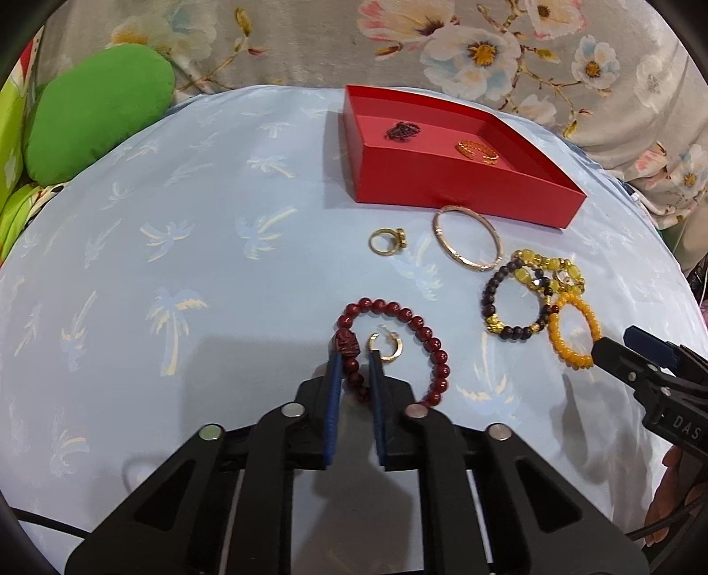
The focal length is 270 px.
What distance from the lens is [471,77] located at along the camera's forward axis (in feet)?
1.36

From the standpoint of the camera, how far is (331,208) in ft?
0.63

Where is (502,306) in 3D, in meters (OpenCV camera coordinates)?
(0.097, 0.013, 0.160)

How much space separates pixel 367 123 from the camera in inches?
12.50

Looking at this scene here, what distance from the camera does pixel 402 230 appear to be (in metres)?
0.17

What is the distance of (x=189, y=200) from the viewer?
0.609 ft

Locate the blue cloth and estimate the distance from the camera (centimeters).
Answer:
(176,265), 14.8 centimeters

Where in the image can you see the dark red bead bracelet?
(424, 335)

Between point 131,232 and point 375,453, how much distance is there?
0.748 feet

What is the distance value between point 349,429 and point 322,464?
0.05m

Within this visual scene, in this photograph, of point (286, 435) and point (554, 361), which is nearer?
point (286, 435)

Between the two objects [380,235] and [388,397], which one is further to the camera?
[380,235]

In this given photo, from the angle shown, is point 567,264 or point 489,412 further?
point 567,264

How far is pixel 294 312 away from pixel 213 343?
4.6cm

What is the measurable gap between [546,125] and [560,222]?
50.7 centimetres

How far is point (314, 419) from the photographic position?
7.7 cm

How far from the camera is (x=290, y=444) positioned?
0.219ft

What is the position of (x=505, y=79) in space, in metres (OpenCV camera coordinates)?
(0.333, -0.458, 0.398)

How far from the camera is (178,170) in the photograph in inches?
8.36
